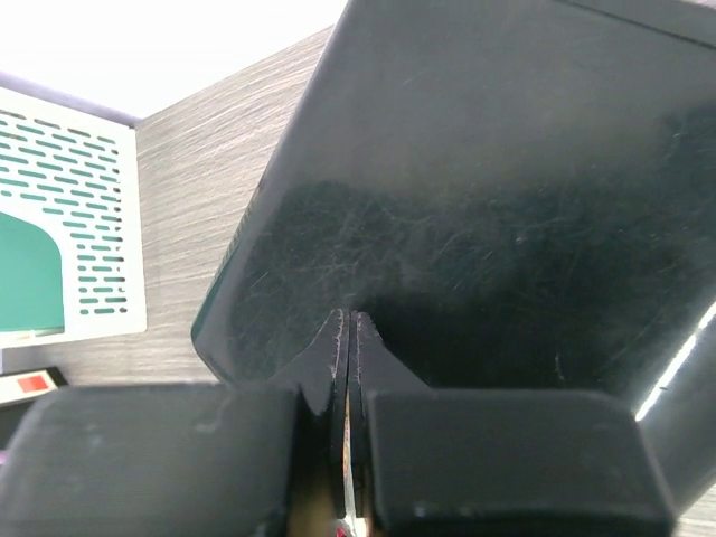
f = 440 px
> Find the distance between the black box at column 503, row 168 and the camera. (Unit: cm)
13.1 cm
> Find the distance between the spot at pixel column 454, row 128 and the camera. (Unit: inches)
5.5 in
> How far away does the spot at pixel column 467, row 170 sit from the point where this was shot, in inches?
5.4 in
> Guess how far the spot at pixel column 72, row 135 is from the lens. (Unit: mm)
478 mm
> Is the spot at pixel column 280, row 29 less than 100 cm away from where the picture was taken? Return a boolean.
true
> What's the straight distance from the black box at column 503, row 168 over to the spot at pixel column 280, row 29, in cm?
34.0 cm
